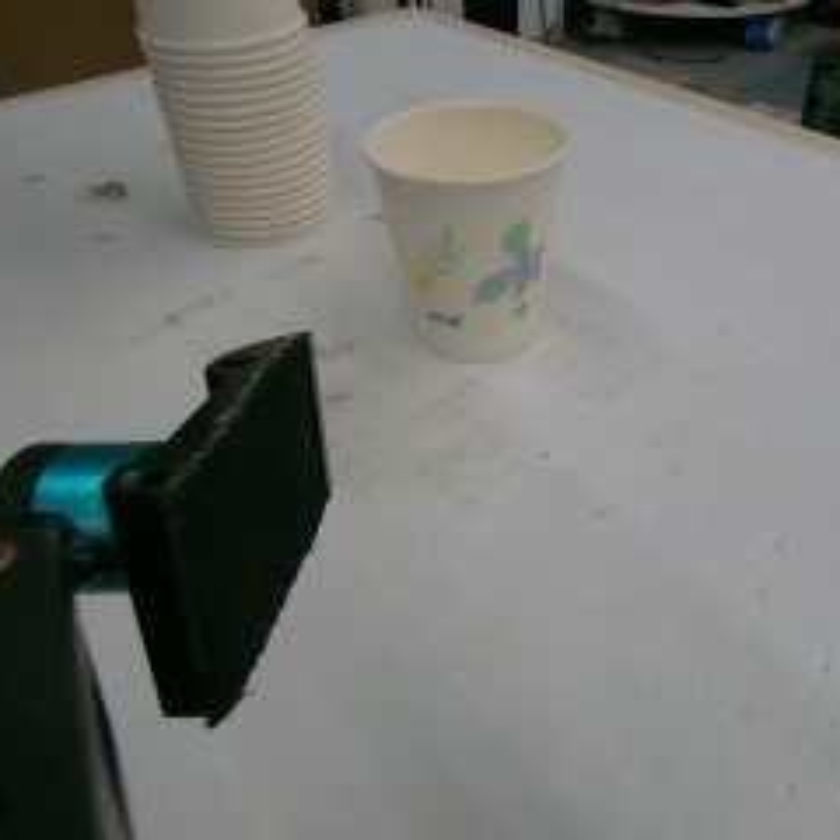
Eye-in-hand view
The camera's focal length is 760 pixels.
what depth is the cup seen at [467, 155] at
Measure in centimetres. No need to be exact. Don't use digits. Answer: thirty centimetres
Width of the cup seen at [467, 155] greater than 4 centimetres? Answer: yes
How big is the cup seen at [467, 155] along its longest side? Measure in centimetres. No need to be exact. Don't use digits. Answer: ten centimetres
